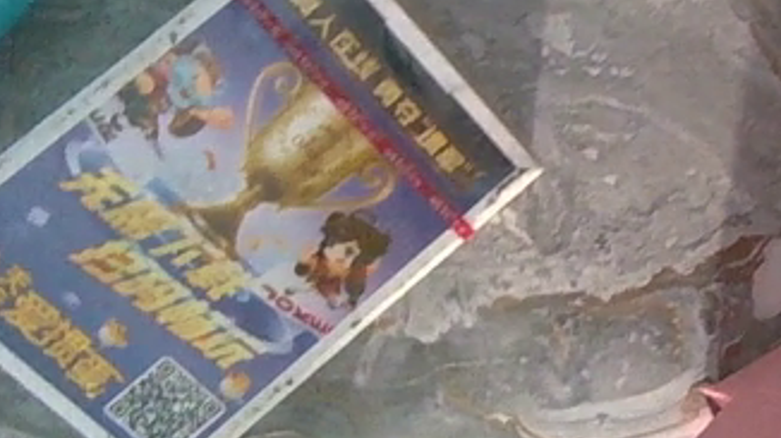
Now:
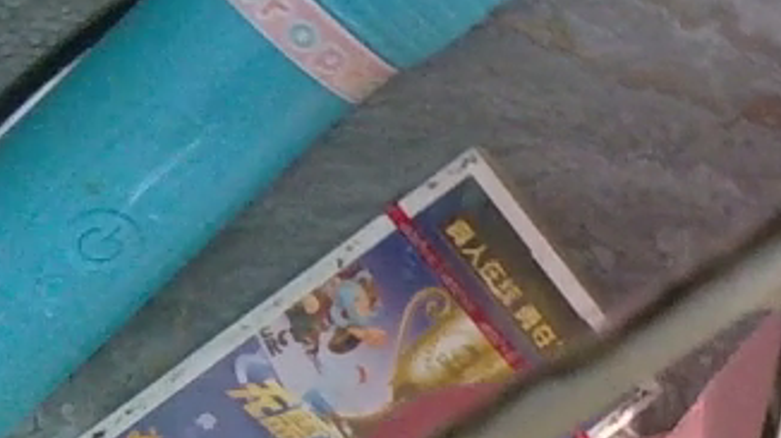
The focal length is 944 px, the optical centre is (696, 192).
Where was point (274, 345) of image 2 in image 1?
[107, 131]
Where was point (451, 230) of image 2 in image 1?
[295, 0]
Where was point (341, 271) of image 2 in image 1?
[175, 47]
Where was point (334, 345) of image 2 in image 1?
[175, 129]
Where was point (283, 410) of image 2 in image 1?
[125, 201]
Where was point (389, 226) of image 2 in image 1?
out of view
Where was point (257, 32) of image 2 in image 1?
out of view
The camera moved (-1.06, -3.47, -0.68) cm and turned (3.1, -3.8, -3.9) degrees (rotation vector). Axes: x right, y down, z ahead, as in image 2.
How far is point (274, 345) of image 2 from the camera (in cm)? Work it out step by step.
Same point in image 1: (107, 131)
Lens distortion: small
With the camera's turn undone = (107, 131) rotated by (-3.1, 3.8, 3.9) degrees = (196, 147)
Shift in y = 147 - 345 = -198 px
Pixels from centre = 147 - 192 = -45 px
Depth = (focal length × move down - pixels from centre × move ahead) / shift = (944 × (-3.47) - (-45) × (-0.68)) / (-198) = (-3275.68 - 30.6) / (-198) = -3306.28 / (-198) = 16.7 cm
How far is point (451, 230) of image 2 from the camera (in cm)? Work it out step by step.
Same point in image 1: (295, 0)
Lens distortion: small
With the camera's turn undone = (295, 0) rotated by (-3.1, 3.8, 3.9) degrees = (382, 33)
Shift in y = 33 - 230 = -197 px
Pixels from centre = 33 - 192 = -159 px
Depth = (focal length × move down - pixels from centre × move ahead) / shift = (944 × (-3.47) - (-159) × (-0.68)) / (-197) = (-3275.68 - 108.12) / (-197) = -3383.8 / (-197) = 17.2 cm
